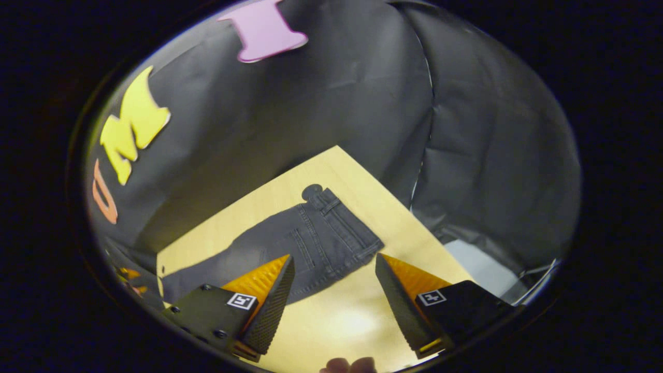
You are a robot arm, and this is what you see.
d(the dark jeans @ [311, 243], the light wooden table @ [357, 311]) - 155 mm
camera range to the dark jeans @ [311, 243] - 282 mm
range to the light wooden table @ [357, 311] - 182 mm
pixel [440, 238]-pixel [279, 153] closer to camera - pixel [279, 153]
pixel [423, 263] distance from pixel [393, 94] - 485 mm
spatial distance pixel [372, 230] to pixel [235, 93] - 418 mm
farther from camera (pixel [393, 94] vs pixel [372, 230]) - pixel [393, 94]
